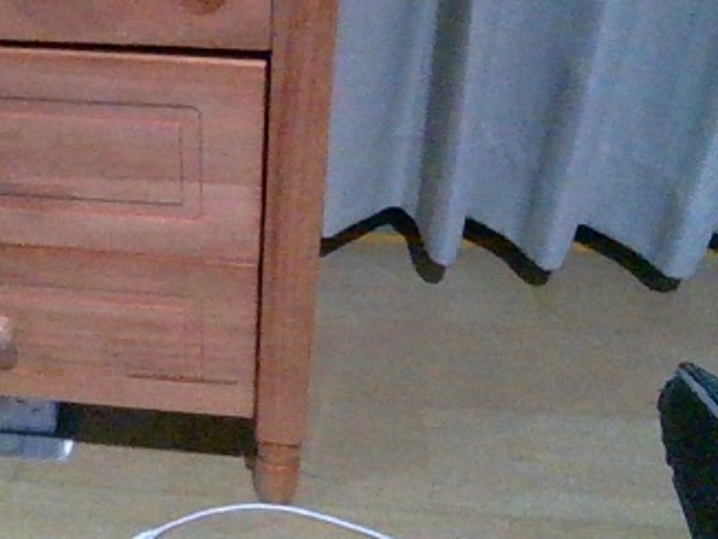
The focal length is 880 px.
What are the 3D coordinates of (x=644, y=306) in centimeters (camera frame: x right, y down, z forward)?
(32.7, 4.1, 108.6)

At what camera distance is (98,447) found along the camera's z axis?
803mm

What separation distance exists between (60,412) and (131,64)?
443 millimetres

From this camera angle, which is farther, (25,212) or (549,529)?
(549,529)

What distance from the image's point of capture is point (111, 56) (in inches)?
19.63

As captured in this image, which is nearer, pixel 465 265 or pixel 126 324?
pixel 126 324

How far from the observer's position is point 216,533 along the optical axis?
75.3 centimetres

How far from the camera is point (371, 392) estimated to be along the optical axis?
92.4 cm

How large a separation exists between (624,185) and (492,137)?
0.485 feet

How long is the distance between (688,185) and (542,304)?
22.5 cm

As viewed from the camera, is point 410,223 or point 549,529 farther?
point 410,223

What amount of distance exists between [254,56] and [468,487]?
19.29 inches

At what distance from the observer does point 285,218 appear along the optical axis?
0.57 m

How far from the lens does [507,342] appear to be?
1.02 meters

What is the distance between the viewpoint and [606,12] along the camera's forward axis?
2.673 ft

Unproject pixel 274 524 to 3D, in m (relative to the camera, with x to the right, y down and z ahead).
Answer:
(-0.074, 0.218, 0.767)

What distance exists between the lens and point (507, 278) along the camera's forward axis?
1.10 metres
